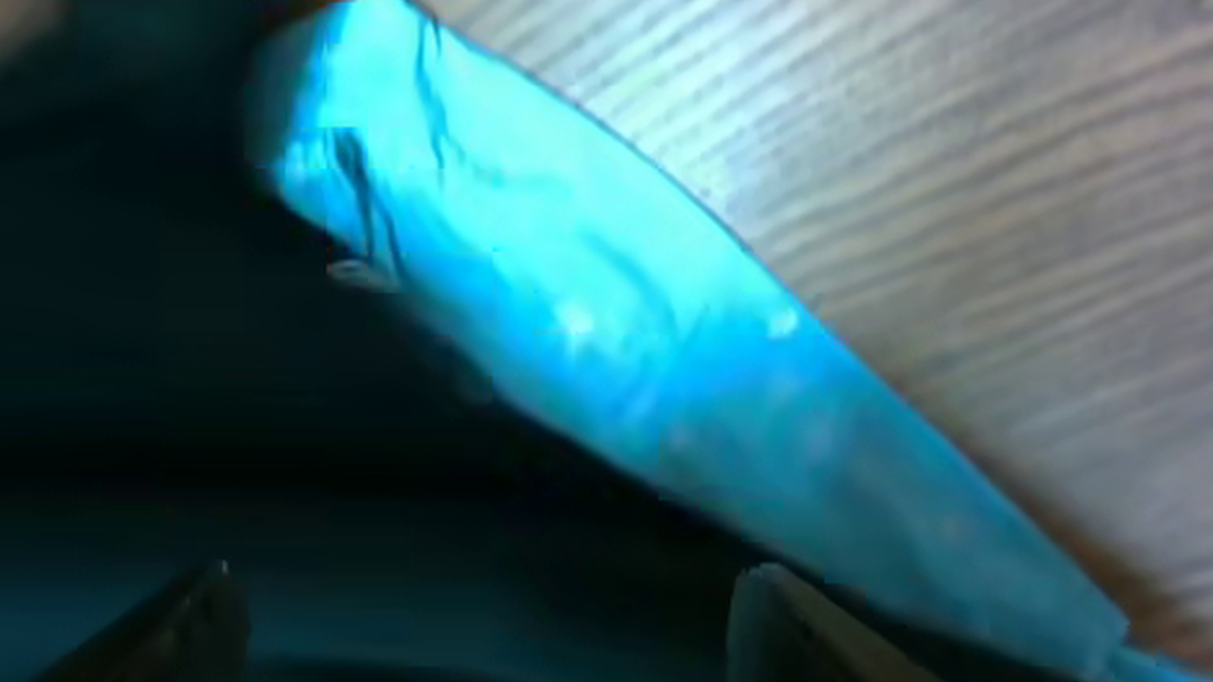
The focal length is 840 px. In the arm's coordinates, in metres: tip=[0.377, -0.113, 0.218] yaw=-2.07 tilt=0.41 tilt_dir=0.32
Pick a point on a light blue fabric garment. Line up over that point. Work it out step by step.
Light blue fabric garment: pixel (563, 263)
Spot straight below the gripper: (675, 307)
Offset right in the image: about -0.041 m
Offset up in the image: about 0.015 m
Image right, in the arm's axes = (cos(yaw), sin(yaw)) = (cos(-2.07), sin(-2.07)) = (-0.479, -0.878)
Image up, in the arm's axes = (-sin(yaw), cos(yaw)) = (0.878, -0.479)
Move = offset right * image right + offset up * image up = -0.041 * (-0.479, -0.878) + 0.015 * (0.878, -0.479) = (0.033, 0.029) m
Target = tip + move = (0.377, -0.113) + (0.033, 0.029) = (0.410, -0.084) m
Distance to move = sqrt(0.033^2 + 0.029^2) = 0.044 m
Lined up before moving (within 0.02 m)? 0.044 >= 0.02, so no
